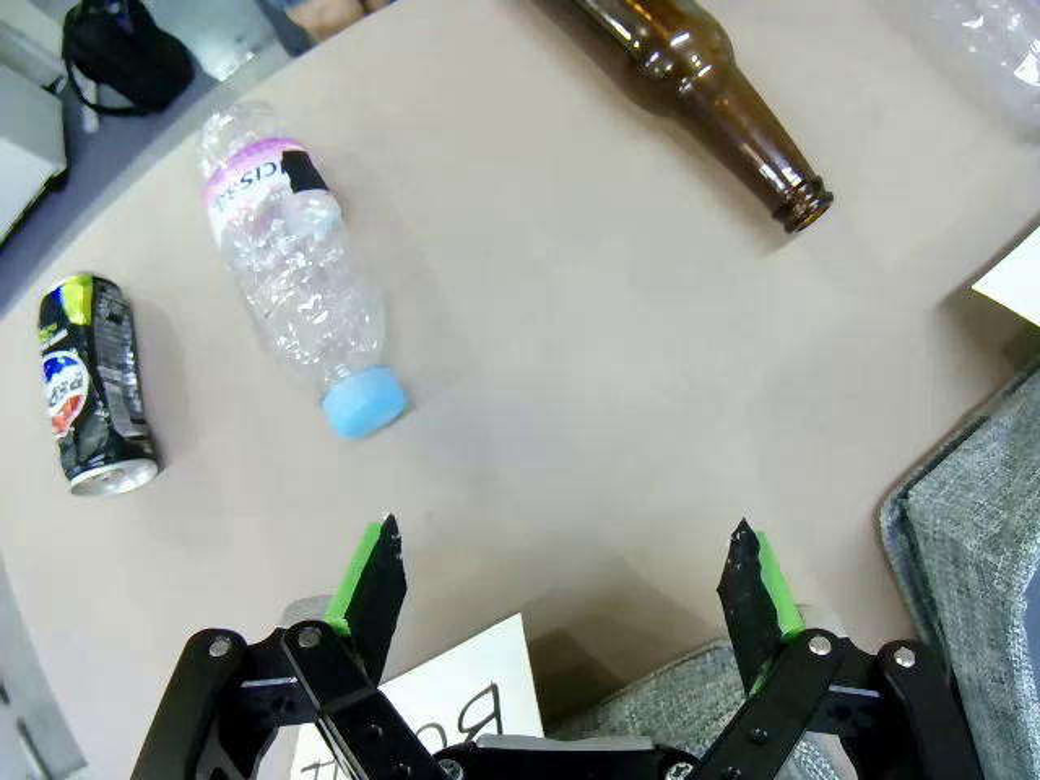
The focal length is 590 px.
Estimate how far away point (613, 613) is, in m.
0.234
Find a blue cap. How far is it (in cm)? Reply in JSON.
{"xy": [364, 402], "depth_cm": 22.2}
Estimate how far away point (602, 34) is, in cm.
23.7
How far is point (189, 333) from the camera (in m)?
0.278
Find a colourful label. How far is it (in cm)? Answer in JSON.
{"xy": [65, 390], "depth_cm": 23.6}
